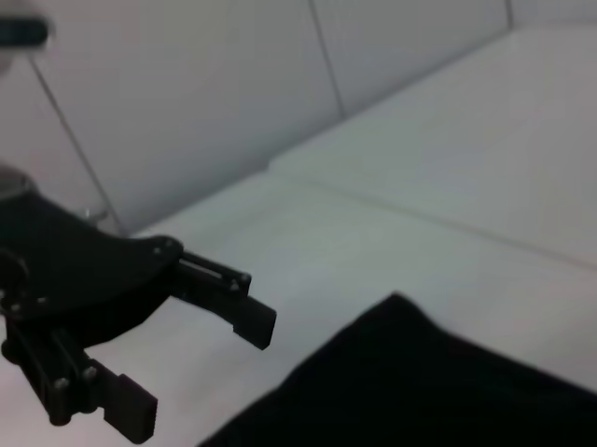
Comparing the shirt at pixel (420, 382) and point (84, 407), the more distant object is the shirt at pixel (420, 382).
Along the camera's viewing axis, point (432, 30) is 97.6 cm out.
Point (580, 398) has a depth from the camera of 32.3 cm.
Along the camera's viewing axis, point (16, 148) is 71.4 cm out.
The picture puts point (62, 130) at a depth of 73.5 cm.
